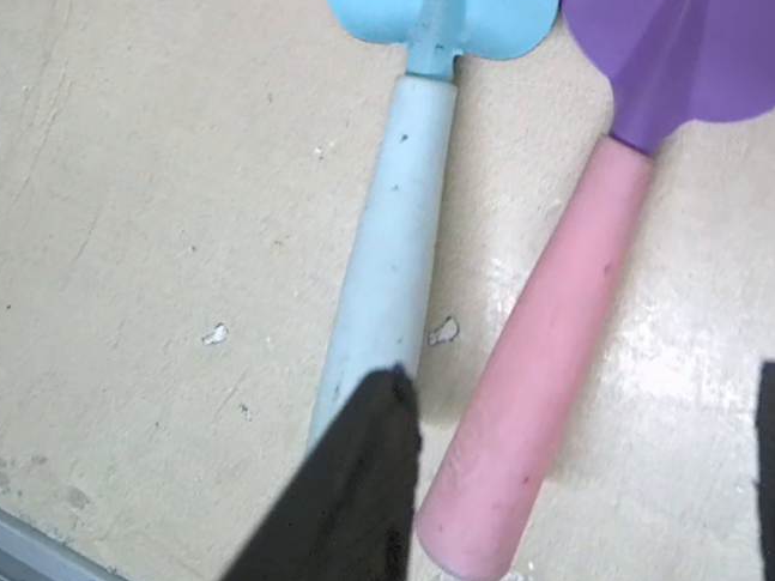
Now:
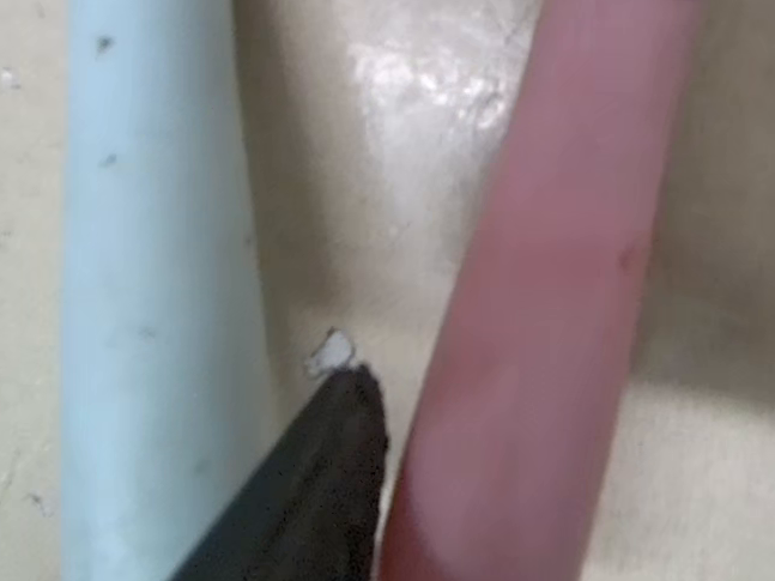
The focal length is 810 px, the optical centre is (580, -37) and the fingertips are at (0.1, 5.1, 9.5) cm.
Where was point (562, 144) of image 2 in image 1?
[588, 213]
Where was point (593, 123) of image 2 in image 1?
[602, 206]
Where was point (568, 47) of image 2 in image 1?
[597, 173]
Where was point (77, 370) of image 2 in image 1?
[358, 279]
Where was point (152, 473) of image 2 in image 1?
[381, 335]
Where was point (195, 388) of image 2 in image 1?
[407, 302]
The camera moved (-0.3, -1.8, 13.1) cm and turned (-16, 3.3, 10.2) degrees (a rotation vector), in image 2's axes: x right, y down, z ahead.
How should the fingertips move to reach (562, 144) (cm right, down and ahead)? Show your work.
Same point in image 1: (588, 213)
Lens distortion: small, but non-square pixels can throw off triangulation
Depth ≈ 8.7 cm
Right of the camera = (x − centre x) × depth ÷ focal length = (562 − 580) × 8.7 ÷ 810 = -0.2 cm
Down from the camera = (y − centre y) × depth ÷ focal length = (144 − (-37)) × 8.7 ÷ 810 = 1.9 cm
From the fingertips = (right, down, depth) − fingertips = (-0.2, 1.9, 8.7) − (0.1, 5.1, 9.5) = (-0.3, -3.2, -0.8) cm
Between the fingers? no
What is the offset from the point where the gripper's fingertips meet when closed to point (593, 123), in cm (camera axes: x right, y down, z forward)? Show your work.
Same point in image 1: (602, 206)
Lens distortion: small, but non-square pixels can throw off triangulation
Depth ≈ 8.6 cm
Right of the camera = (x − centre x) × depth ÷ focal length = (593 − 580) × 8.6 ÷ 810 = 0.1 cm
Down from the camera = (y − centre y) × depth ÷ focal length = (123 − (-37)) × 8.6 ÷ 810 = 1.7 cm
From the fingertips = (right, down, depth) − fingertips = (0.1, 1.7, 8.6) − (0.1, 5.1, 9.5) = (0.0, -3.4, -0.9) cm
Between the fingers? no
